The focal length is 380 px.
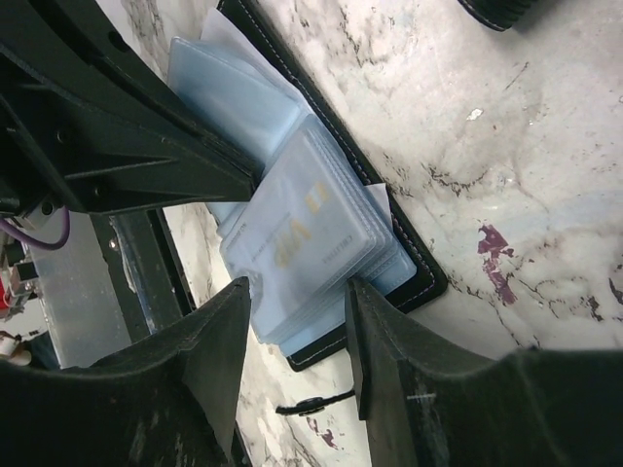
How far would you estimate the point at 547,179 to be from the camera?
104mm

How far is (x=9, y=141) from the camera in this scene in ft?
0.490

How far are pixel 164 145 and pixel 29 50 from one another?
0.051 metres

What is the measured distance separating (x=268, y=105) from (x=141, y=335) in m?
0.278

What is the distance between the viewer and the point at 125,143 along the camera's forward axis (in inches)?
6.20

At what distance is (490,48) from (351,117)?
0.172 ft

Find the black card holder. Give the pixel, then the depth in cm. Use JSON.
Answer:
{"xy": [414, 282], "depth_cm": 13.7}

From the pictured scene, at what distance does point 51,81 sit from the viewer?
0.128 meters

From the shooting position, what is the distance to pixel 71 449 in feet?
0.153

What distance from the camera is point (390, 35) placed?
0.127 meters

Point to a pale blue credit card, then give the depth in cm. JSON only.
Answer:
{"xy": [307, 229], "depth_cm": 15.0}

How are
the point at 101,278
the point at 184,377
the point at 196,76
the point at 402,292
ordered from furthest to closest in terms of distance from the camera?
the point at 101,278
the point at 196,76
the point at 402,292
the point at 184,377

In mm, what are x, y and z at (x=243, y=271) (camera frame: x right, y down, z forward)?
(-35, 18, 190)

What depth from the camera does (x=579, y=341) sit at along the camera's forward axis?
0.107 m

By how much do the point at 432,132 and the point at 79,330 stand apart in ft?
1.888

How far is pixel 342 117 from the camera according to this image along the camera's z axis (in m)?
0.148

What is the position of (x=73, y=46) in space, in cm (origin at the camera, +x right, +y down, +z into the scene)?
(-9.3, -7.3, 14.5)

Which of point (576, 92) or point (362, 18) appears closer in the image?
point (576, 92)

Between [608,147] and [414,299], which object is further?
[414,299]
